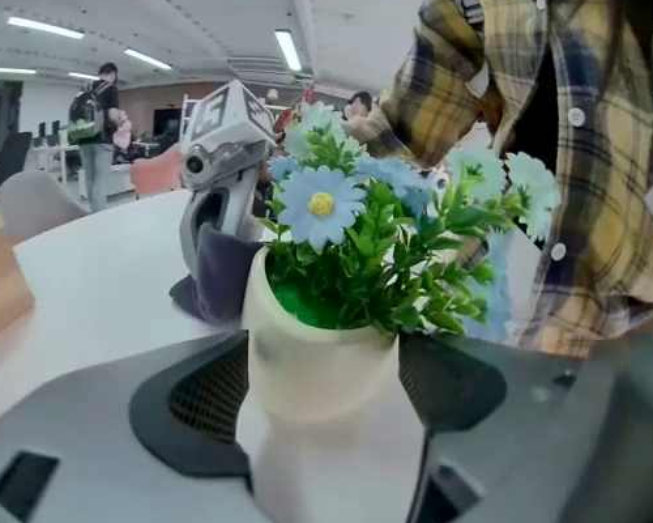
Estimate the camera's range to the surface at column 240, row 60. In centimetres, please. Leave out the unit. 253
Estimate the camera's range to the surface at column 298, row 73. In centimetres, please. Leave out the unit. 293
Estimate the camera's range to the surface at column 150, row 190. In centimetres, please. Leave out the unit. 182
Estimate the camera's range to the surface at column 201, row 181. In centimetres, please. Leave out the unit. 17
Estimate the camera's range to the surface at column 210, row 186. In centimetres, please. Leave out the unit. 17
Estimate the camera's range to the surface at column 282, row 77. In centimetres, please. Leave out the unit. 306
